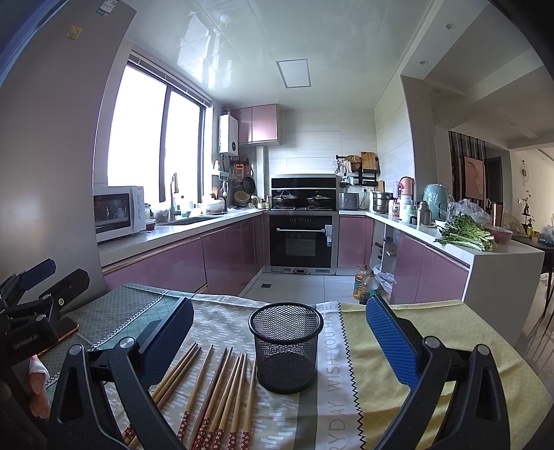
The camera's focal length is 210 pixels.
Range to the built-in oven near <300, 240>?
(A) 8.74 meters
(B) 16.13 meters
(C) 4.74 meters
(D) 2.57 meters
-> (D)
What's the camera's distance to the patterned tablecloth near <346, 397>?
(A) 0.11 meters
(B) 0.05 meters
(C) 0.21 meters
(D) 0.03 meters
-> (C)
What's the distance to the microwave near <118, 212> from the camera position?
(A) 0.80 meters
(B) 1.36 meters
-> (A)
Camera-to-kettle near <437, 197> range?
(A) 2.45 meters
(B) 1.32 meters
-> (B)
What's the camera depth reading for the point at <273, 410>?
(A) 0.19 meters
(B) 0.40 meters
(C) 0.81 meters
(D) 0.09 meters
-> (A)
Of the point at <189, 189> and the point at <128, 236>, which sits deeper in the scene?
(A) the point at <128, 236>
(B) the point at <189, 189>
-> (B)
